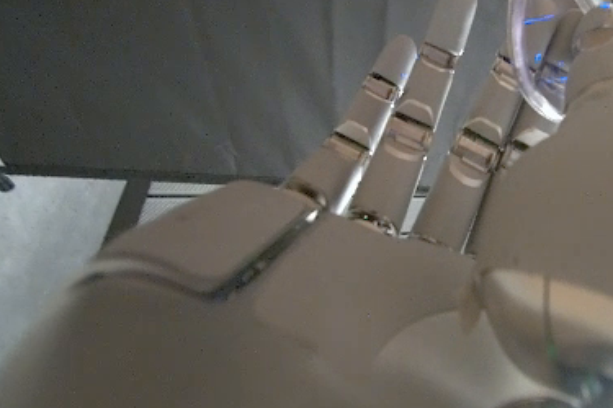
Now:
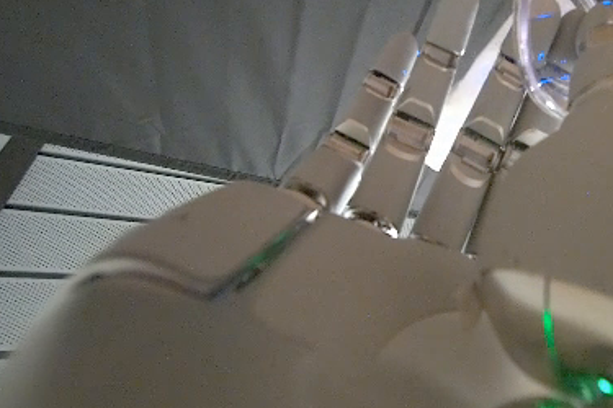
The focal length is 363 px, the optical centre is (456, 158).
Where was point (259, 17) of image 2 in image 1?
[294, 28]
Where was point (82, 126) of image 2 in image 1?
[171, 161]
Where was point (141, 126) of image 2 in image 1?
[217, 152]
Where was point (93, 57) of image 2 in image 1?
[169, 98]
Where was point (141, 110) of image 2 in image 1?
[214, 137]
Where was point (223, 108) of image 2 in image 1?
[280, 121]
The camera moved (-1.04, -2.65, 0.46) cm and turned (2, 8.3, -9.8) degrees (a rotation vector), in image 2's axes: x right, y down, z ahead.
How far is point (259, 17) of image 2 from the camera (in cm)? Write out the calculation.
In image 1: (294, 28)
Lens distortion: small, but non-square pixels can throw off triangulation
Depth ≈ 55.6 cm
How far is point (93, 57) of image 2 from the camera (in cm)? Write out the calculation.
In image 1: (169, 98)
Lens distortion: small, but non-square pixels can throw off triangulation
Depth ≈ 56.7 cm
